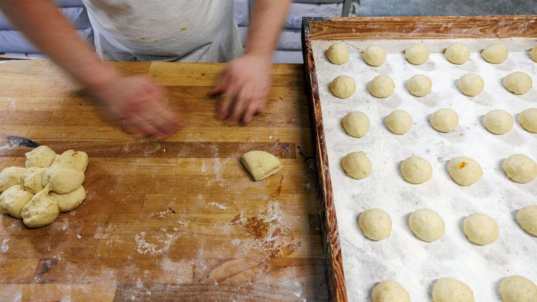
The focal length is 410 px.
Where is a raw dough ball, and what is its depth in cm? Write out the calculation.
Pixel: (451, 291)
Edge pixels: (432, 288), (473, 294)
Size in the image = √((473 − 432)² + (294 − 288)²) = 41 px
Real size ≈ 6.3 cm
Depth = focal length × real size / size in the image = 410 × 6.3 / 41 = 63.0 cm
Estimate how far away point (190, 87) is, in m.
0.891
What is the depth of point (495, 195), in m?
0.766
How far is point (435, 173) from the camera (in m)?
0.789
